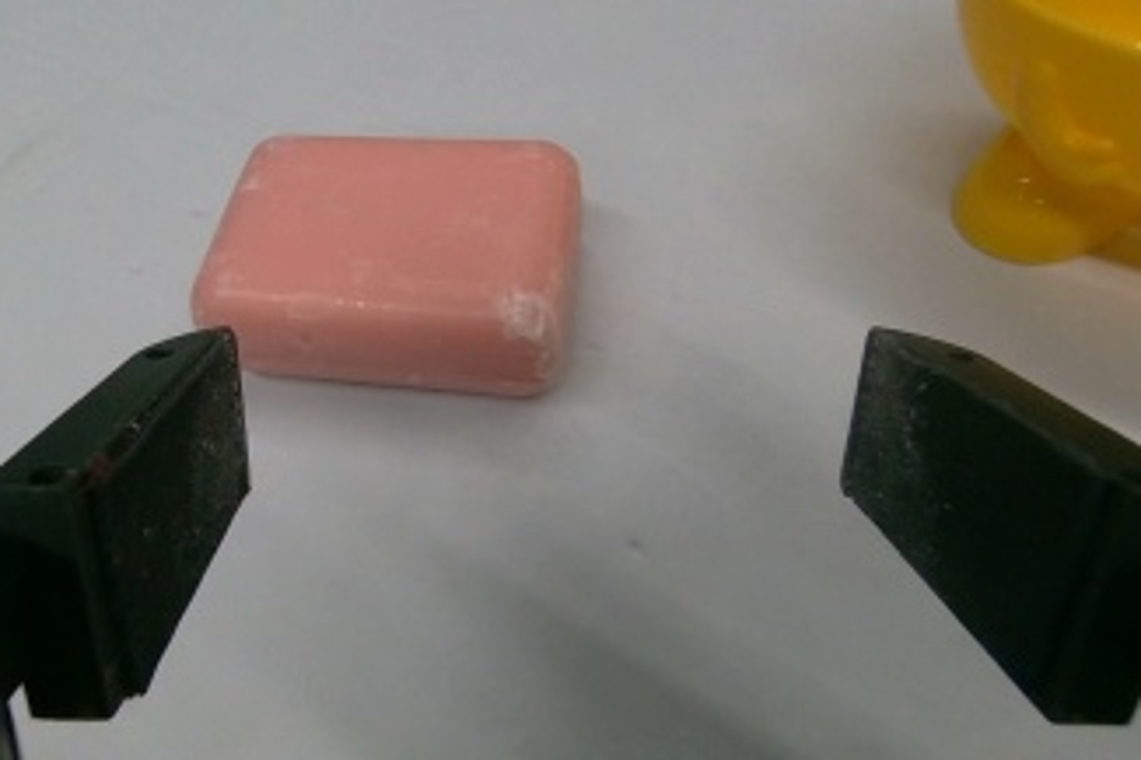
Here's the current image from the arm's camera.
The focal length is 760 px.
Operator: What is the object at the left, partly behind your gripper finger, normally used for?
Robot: Washing hands or body
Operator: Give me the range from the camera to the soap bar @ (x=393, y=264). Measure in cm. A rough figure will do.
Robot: I'd say 15 cm.
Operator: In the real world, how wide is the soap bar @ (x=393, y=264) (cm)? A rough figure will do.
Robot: 5 cm
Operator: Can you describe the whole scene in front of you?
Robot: A pink, rounded bar that looks like soap lies on a pale surface, with some whitish marks on its edges. Part of a shiny yellow object shows at the upper right. Your two dark gripper fingers are open at the lower left and right.
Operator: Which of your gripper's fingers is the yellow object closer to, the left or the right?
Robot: The right finger
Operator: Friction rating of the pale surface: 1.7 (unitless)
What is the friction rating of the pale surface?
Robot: 1.7 (unitless)
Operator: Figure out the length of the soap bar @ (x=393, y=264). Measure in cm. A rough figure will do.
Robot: 8 cm or so.
